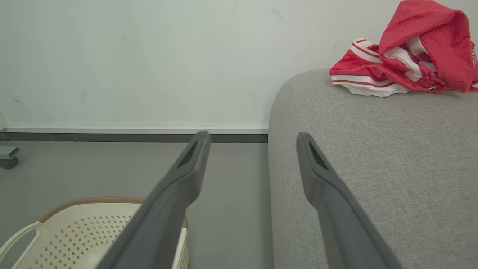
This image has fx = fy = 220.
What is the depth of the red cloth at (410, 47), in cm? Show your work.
True span ≈ 14.4 cm
Edges: (408, 0), (412, 90)
Apparent span = √((412 − 408)² + (90 − 0)²) = 90 px
Distance = focal length × true span / apparent span = 220 × 14.4 / 90 = 35.2 cm
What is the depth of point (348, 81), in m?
0.37
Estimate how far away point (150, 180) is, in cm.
67.8
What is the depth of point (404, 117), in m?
0.30
